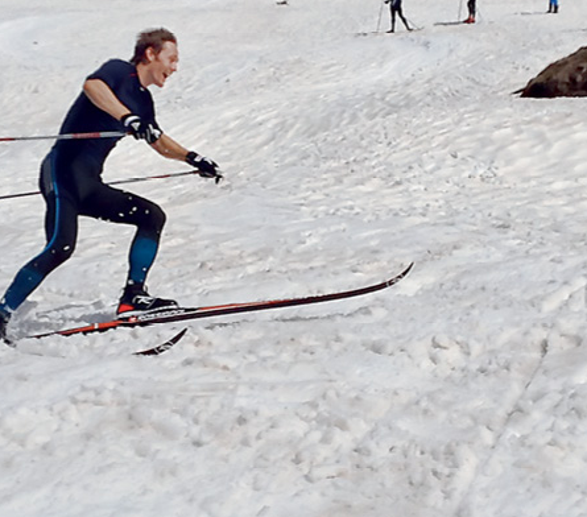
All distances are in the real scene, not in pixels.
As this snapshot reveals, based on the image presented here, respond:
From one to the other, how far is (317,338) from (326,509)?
2.03m

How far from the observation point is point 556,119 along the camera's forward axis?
11426mm

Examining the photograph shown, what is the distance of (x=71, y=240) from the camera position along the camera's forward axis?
5866 mm

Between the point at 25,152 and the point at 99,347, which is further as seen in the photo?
the point at 25,152

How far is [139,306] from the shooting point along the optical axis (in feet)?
19.7

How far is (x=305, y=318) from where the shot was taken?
5.97 m

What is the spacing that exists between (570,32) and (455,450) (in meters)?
19.4

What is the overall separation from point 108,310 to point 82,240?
3122 millimetres

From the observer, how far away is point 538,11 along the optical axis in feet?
88.4

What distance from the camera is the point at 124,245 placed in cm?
939

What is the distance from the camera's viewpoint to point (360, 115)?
1469 cm

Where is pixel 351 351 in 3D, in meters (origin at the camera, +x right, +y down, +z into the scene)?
(0.37, 0.58, 5.33)

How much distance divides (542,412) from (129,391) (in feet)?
7.29

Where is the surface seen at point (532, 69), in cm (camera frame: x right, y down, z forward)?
(491, -389, 1687)

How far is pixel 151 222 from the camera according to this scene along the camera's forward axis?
6.07m

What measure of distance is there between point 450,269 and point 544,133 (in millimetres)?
4897

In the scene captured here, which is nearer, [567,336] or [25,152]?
[567,336]

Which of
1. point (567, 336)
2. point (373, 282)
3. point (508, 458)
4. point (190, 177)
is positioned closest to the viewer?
point (508, 458)

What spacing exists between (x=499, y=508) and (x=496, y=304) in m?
2.56

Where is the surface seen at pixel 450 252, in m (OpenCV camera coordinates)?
(1.41, -0.05, 7.52)

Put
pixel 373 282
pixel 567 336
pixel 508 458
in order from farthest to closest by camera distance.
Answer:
pixel 373 282 → pixel 567 336 → pixel 508 458

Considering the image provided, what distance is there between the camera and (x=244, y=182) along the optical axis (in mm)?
12041

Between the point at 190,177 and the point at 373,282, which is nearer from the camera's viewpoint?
the point at 373,282
